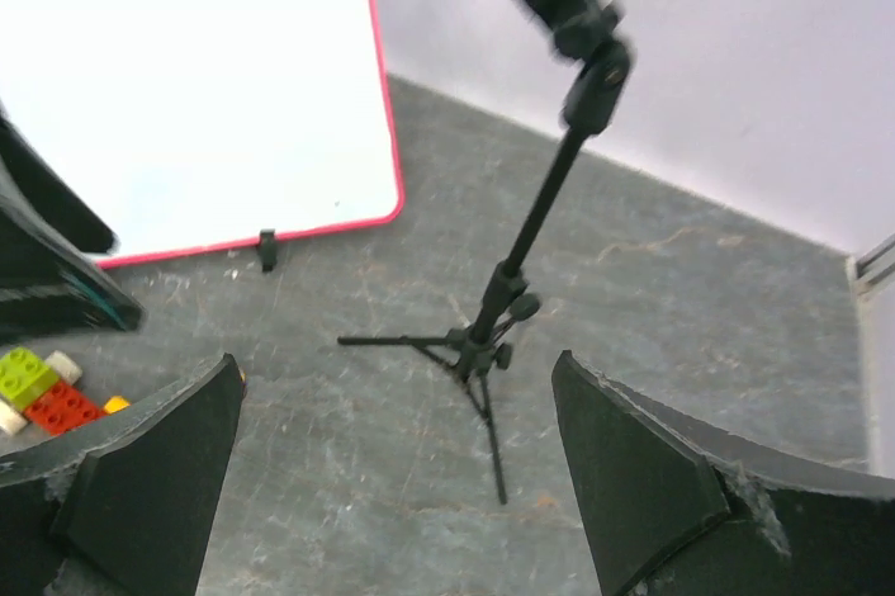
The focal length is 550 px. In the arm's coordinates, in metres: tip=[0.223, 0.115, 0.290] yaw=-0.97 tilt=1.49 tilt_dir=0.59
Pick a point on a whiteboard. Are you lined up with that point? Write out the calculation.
Whiteboard: pixel (202, 108)
Spot straight below the gripper: (352, 560)
Offset right in the picture ≈ -0.156 m
Offset up in the picture ≈ 0.348 m
Picture right, in the arm's axes = (cos(yaw), sin(yaw)) = (cos(-0.97), sin(-0.97)) = (0.565, -0.825)
Picture up, in the arm's axes = (-sin(yaw), cos(yaw)) = (0.825, 0.565)
Move = offset right × picture right + offset up × picture up = -0.156 × (0.565, -0.825) + 0.348 × (0.825, 0.565) = (0.199, 0.325) m
Target = tip + move = (0.223, 0.115) + (0.199, 0.325) = (0.422, 0.440) m
Distance to move = √(0.199² + 0.325²) = 0.381 m
Lined up (within 0.02 m)? 0.381 ≥ 0.02, so no
